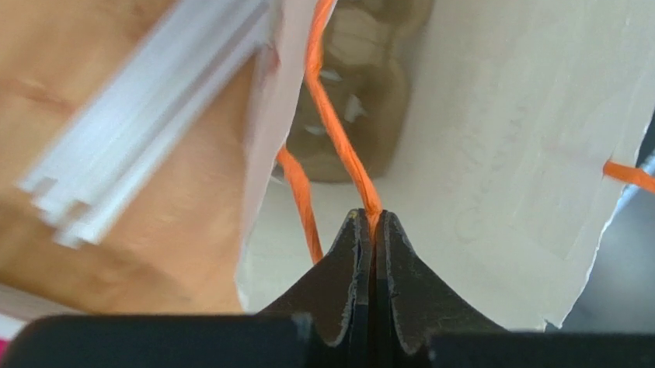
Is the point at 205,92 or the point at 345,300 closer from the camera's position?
the point at 345,300

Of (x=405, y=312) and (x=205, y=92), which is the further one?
(x=205, y=92)

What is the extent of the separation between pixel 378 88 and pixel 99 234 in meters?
0.246

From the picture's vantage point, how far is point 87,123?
15.26 inches

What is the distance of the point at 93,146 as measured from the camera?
392 millimetres

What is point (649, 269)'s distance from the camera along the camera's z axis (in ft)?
1.723

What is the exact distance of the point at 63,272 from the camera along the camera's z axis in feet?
1.366

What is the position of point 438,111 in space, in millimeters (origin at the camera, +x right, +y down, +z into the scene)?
(80, -52, 355)

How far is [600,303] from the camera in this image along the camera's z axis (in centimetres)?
52.4

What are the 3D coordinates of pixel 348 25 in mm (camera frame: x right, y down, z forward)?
(17, -121, 379)

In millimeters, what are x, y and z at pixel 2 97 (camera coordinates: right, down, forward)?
(-228, -62, 375)

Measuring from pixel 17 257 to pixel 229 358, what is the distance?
440 mm

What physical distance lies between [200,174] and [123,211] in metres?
0.065

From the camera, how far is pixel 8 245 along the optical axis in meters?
0.403

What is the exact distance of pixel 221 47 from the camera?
1.274ft

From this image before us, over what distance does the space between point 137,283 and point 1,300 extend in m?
0.093

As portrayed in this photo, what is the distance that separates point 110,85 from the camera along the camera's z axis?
384mm

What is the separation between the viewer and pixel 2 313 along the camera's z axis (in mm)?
324

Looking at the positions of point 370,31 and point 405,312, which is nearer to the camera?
point 405,312

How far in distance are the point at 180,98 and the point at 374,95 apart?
148 mm

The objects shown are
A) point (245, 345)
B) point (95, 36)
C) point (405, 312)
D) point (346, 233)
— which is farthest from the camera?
point (95, 36)

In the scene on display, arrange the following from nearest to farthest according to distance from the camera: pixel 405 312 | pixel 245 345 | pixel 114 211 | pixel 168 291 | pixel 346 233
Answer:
pixel 245 345, pixel 405 312, pixel 346 233, pixel 114 211, pixel 168 291

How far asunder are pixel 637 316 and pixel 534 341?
0.624 m
